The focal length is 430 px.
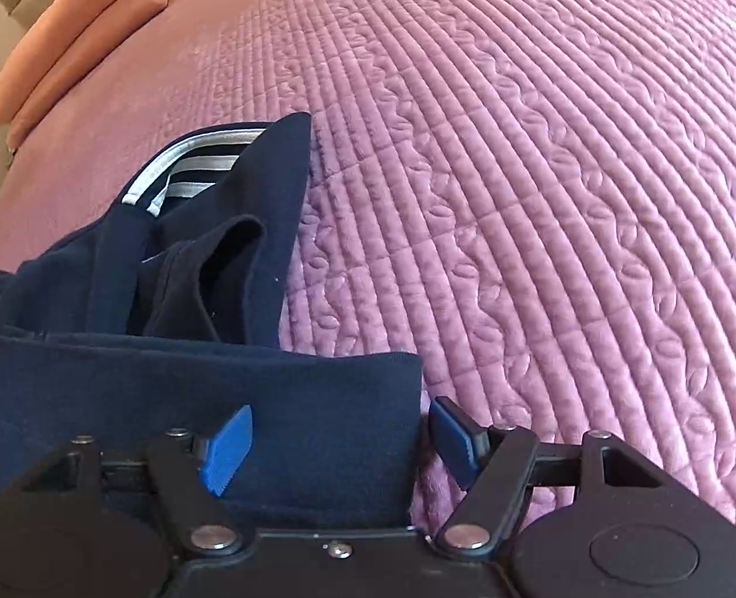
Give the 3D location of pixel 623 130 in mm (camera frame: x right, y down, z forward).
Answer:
(133, -87, 182)

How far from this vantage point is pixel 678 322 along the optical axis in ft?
0.464

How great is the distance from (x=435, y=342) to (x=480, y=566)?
0.138m

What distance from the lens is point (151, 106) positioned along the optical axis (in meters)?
0.445

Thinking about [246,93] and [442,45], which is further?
[246,93]

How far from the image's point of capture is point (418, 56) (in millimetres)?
268

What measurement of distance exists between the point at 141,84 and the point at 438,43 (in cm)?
46.9

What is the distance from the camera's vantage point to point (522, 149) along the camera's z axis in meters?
0.205

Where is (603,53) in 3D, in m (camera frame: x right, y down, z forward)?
(0.148, -0.151, 0.205)

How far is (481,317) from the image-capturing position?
0.183 meters

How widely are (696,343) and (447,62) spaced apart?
8.83 inches

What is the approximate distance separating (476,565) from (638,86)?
25.1 cm

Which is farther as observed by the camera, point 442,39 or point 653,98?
point 442,39

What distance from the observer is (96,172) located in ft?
1.448

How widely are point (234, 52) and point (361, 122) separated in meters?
0.260

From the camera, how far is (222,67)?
1.310 feet

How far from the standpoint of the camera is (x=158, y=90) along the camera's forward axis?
458 millimetres

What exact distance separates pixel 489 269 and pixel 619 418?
3.43 inches

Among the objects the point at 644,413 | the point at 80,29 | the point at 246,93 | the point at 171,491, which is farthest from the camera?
the point at 80,29

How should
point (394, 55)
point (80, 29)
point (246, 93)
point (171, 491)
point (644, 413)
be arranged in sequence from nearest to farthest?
point (171, 491) → point (644, 413) → point (394, 55) → point (246, 93) → point (80, 29)

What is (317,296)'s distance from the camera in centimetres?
22.1

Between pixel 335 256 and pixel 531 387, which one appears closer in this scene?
pixel 531 387

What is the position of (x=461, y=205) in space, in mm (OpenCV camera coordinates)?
(47, -47, 209)
